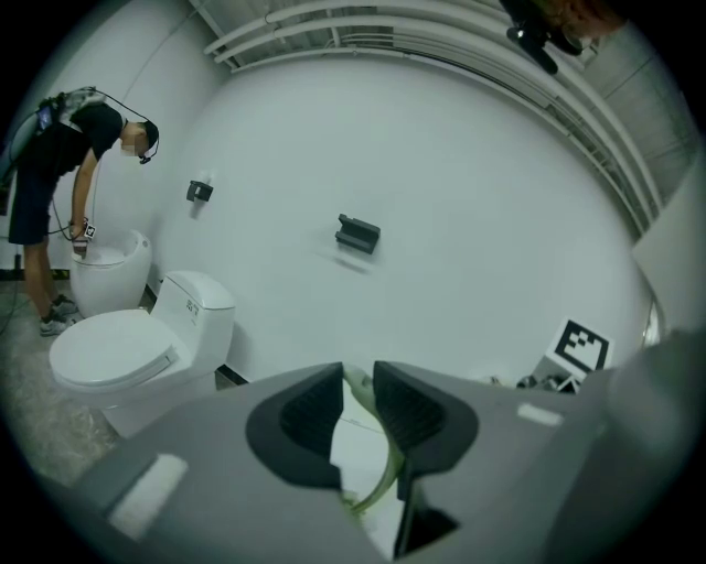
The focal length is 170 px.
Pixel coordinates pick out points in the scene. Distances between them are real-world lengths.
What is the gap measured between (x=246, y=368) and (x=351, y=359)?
63.6 centimetres

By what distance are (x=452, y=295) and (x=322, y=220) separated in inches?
26.43

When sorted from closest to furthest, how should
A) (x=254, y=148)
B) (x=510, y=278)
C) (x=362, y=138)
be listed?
(x=510, y=278) < (x=362, y=138) < (x=254, y=148)

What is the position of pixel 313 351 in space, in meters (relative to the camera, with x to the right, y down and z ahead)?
(-0.203, 0.341, 0.738)

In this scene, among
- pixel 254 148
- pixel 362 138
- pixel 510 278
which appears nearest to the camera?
pixel 510 278

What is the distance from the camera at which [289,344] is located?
0.754 metres

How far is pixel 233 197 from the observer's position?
800 millimetres

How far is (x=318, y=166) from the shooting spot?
0.730 m

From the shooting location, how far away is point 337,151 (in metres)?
0.717

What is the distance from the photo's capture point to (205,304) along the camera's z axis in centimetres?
48.7

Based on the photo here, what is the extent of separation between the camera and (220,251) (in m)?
0.810

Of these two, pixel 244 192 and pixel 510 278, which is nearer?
pixel 510 278

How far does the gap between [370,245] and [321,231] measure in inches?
9.70

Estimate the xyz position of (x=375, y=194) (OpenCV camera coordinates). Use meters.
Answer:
(0.085, -0.390, 0.699)

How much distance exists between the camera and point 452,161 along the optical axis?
648 millimetres

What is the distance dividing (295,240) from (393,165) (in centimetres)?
58.8

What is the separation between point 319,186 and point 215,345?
85.0 cm

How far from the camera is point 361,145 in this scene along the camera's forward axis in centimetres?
70.2

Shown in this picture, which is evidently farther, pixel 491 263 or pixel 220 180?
pixel 220 180

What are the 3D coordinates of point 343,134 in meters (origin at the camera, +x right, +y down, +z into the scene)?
(-0.069, -0.772, 0.712)

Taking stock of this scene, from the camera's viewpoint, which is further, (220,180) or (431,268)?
(220,180)

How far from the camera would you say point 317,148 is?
730 mm

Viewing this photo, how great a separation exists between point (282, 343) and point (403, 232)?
77.3 centimetres
